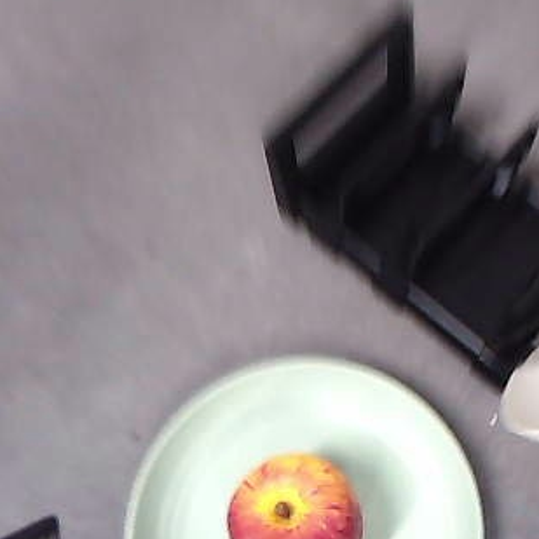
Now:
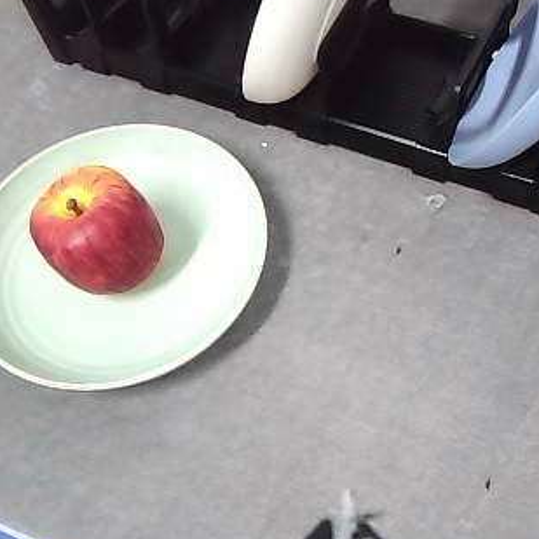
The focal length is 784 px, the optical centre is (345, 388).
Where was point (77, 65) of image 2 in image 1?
[304, 234]
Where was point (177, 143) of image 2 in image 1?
[401, 403]
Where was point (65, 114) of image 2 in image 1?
[279, 298]
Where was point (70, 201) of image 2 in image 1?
[280, 504]
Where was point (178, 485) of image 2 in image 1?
out of view
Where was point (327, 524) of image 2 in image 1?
on the gripper
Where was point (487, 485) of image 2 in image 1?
out of view
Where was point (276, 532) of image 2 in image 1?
out of view
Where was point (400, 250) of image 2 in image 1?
out of view
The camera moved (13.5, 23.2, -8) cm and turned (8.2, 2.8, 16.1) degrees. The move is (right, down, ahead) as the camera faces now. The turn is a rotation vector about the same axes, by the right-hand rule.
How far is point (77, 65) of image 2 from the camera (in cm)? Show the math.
Match in image 1: (304, 234)
Lens distortion: small
Corrected for the turn = (304, 234) rotated by (-8.2, -2.8, -16.1) degrees = (242, 369)
Shift in y = 369 - 65 = 304 px
Pixels from centre = 369 - 388 = -19 px
Depth = (focal length × move down - pixels from centre × move ahead) / shift = (784 × 23.2 - (-19) × (-8)) / 304 = (18188.8 - 152) / 304 = 18036.8 / 304 = 59.3 cm
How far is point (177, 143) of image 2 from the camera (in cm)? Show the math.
Match in image 1: (401, 403)
Lens distortion: small
Corrected for the turn = (401, 403) rotated by (-8.2, -2.8, -16.1) degrees = (381, 504)
Shift in y = 504 - 143 = 361 px
Pixels from centre = 504 - 388 = 116 px
Depth = (focal length × move down - pixels from centre × move ahead) / shift = (784 × 23.2 - 116 × (-8)) / 361 = (18188.8 - (-928)) / 361 = 19116.8 / 361 = 53.0 cm
